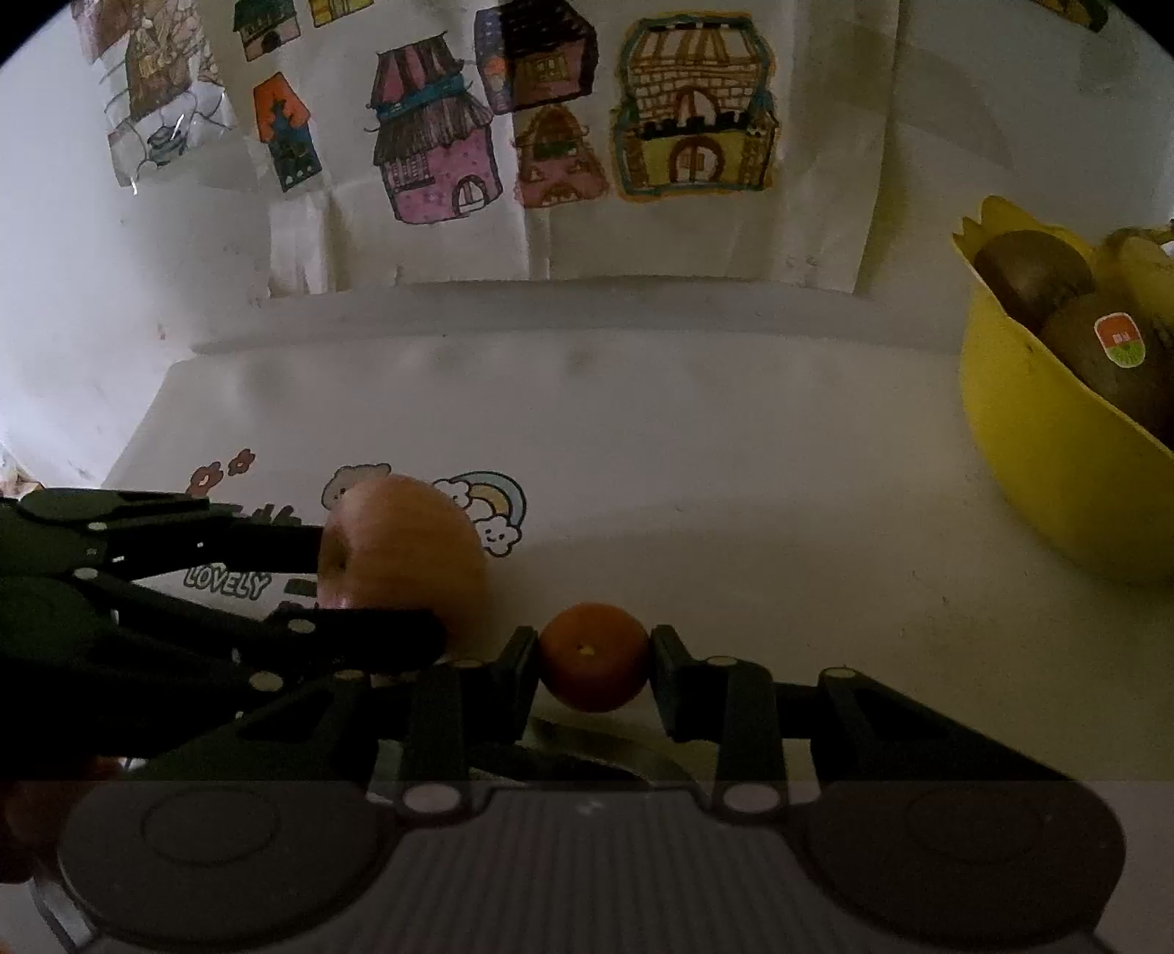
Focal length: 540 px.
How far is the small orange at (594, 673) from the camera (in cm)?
13.4
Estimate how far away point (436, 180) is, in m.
0.26
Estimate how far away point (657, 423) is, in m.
0.26
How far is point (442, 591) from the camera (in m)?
0.16
